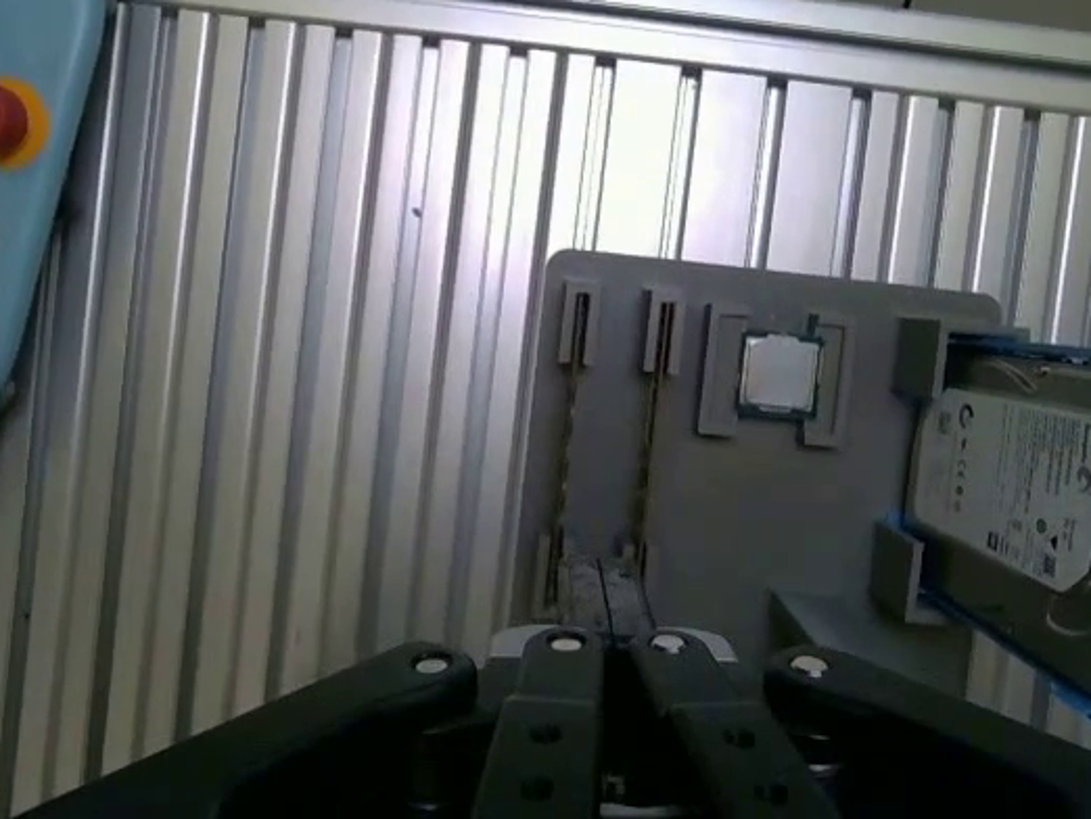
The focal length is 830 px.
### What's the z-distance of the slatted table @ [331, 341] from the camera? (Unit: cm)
37.5 centimeters

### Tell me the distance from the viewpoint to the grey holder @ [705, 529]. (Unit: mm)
372 millimeters

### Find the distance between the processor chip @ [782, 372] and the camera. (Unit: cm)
35.9 centimeters

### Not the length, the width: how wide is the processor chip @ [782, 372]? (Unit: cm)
3.4 centimeters

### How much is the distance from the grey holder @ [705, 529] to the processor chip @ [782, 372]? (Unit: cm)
7.9 centimeters

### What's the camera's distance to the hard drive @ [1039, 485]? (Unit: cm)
27.9 centimeters

